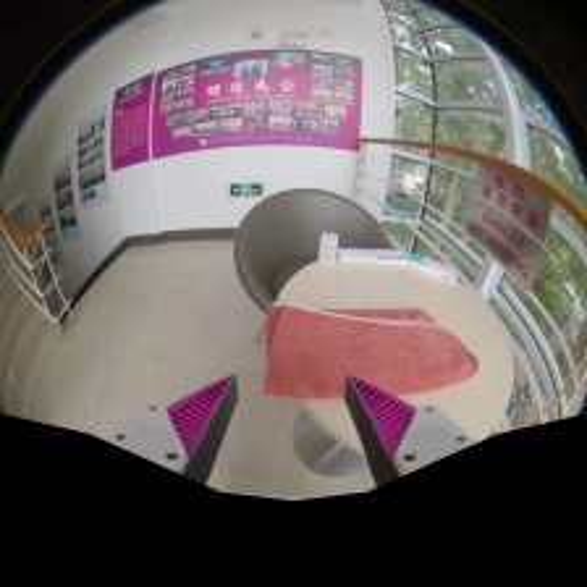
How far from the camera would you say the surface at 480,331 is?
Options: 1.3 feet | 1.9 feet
1.3 feet
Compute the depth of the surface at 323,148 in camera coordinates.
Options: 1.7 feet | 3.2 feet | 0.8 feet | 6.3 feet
6.3 feet
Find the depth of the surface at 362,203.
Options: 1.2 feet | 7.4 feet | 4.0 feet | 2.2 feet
7.4 feet
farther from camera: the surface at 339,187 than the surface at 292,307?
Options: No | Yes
Yes
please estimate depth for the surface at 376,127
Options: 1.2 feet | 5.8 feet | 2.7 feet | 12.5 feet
5.8 feet
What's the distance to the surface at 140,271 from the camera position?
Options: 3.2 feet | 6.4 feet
6.4 feet
